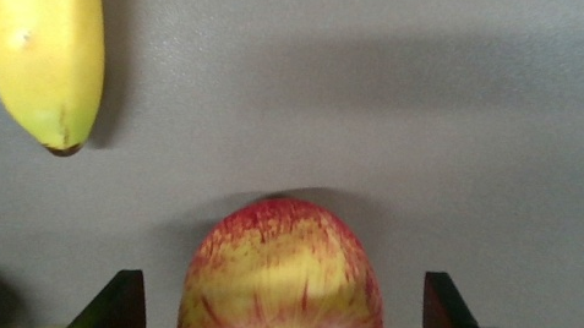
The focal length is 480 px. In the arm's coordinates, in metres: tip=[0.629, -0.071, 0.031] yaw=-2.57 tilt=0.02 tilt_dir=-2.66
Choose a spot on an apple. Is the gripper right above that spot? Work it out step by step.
Apple: at (280, 324)
Spot straight below the gripper: (283, 298)
Offset right in the picture ≈ 0.001 m
Offset up in the picture ≈ 0.007 m (measured parallel to the ground, though from here the point appears below the landing spot)
Picture right, in the arm's axes = (cos(yaw), sin(yaw)) = (cos(-2.57), sin(-2.57)) = (-0.841, -0.541)
Picture up, in the arm's axes = (-sin(yaw), cos(yaw)) = (0.541, -0.841)
Move = offset right × picture right + offset up × picture up = 0.001 × (-0.841, -0.541) + 0.007 × (0.541, -0.841) = (0.003, -0.006) m
Goal = tip + move = (0.629, -0.071) + (0.003, -0.006) = (0.632, -0.077) m
Distance to move = √(0.003² + (-0.006)²) = 0.007 m
Lined up (within 0.02 m)? 0.007 < 0.02, so yes
